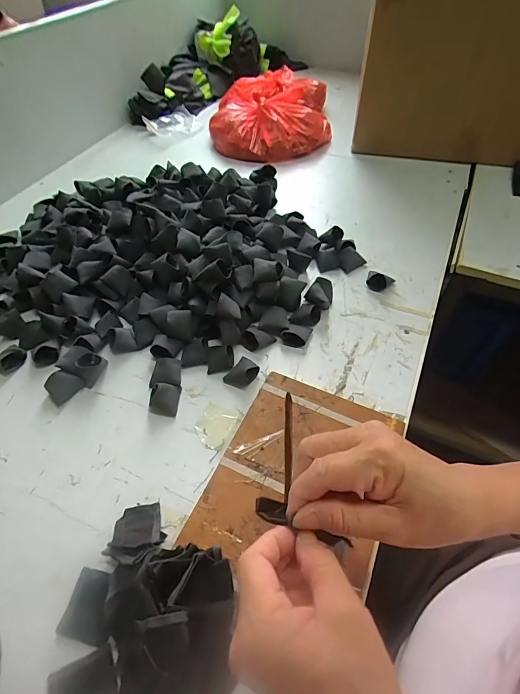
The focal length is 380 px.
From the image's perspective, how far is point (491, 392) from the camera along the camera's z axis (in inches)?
38.32

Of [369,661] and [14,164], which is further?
[14,164]

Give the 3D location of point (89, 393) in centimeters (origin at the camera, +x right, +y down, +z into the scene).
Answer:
(-22.6, 6.2, 50.1)

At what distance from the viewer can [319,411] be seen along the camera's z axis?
1.533 feet

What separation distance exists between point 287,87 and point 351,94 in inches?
10.40

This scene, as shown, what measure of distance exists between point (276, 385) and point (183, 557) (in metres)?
0.23

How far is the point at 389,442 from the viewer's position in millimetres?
212

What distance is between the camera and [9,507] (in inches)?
16.22

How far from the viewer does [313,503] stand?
0.22 meters

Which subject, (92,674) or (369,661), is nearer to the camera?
(369,661)

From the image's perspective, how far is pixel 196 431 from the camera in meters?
0.46

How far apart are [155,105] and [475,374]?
1.07 metres

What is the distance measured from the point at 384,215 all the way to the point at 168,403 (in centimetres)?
62.4

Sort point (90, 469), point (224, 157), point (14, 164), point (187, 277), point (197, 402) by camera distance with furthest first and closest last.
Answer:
1. point (14, 164)
2. point (224, 157)
3. point (187, 277)
4. point (197, 402)
5. point (90, 469)

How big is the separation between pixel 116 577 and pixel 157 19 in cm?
124.4

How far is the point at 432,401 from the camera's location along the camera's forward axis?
1058mm

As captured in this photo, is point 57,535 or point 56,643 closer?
point 56,643

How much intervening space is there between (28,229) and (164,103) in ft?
1.78

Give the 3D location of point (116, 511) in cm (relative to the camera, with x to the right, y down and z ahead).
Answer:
(-15.4, 17.7, 40.6)

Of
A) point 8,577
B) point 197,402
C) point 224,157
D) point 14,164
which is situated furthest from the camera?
point 14,164

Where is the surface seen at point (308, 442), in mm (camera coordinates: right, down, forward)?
(31, 60, 238)

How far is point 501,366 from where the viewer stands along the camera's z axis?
36.22 inches

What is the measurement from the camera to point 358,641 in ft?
0.57
